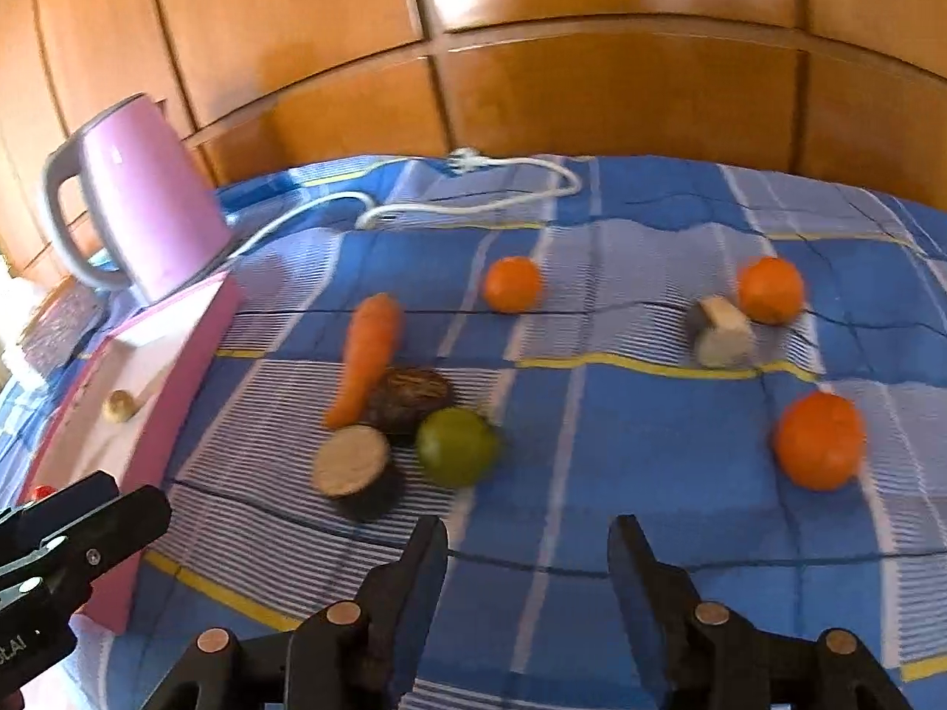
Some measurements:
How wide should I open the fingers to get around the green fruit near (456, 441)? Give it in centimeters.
3.2 centimeters
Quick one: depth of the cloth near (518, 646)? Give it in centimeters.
13.4 centimeters
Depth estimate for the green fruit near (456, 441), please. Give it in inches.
6.8 inches
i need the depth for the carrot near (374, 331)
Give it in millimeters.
235 millimeters
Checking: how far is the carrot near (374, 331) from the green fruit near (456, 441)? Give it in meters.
0.100 meters
